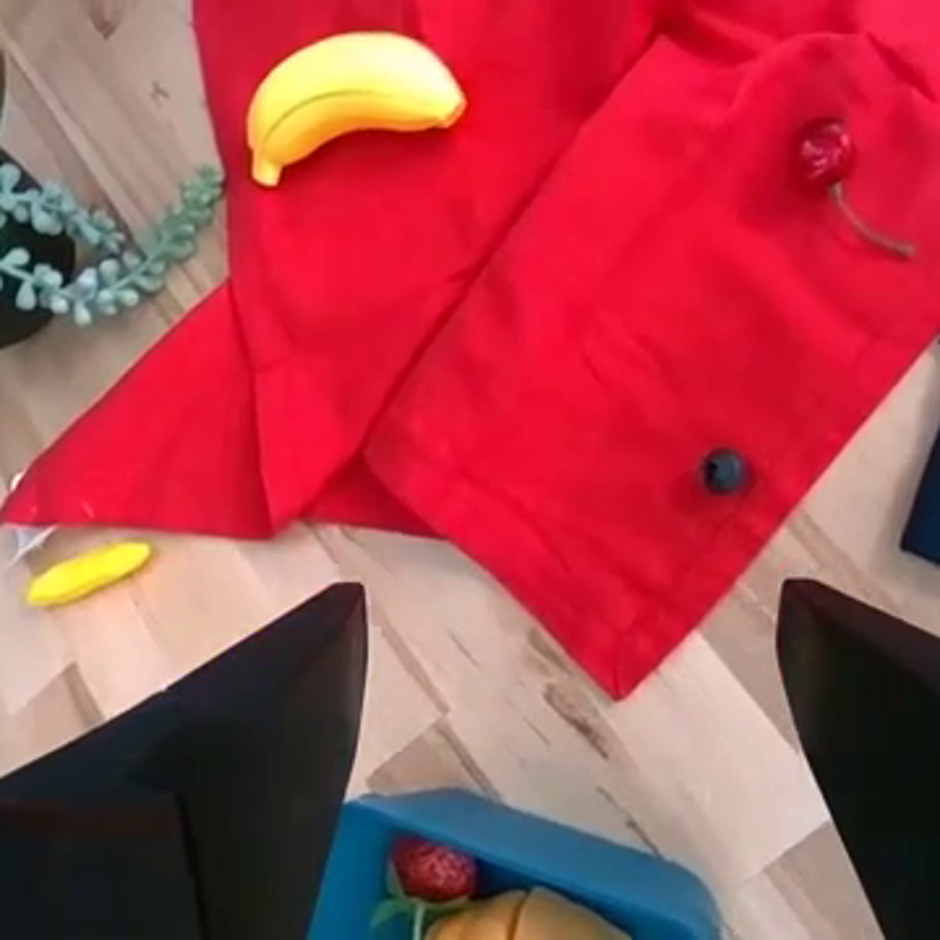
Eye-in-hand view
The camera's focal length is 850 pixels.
> True or false: from the camera, it is false that the cherry near [826, 155] is right of the banana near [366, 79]?
false
> If someone meant to list the cherry near [826, 155] and the banana from right to left but mistakenly went left to right, which would they name first, the banana or the cherry near [826, 155]?
the banana
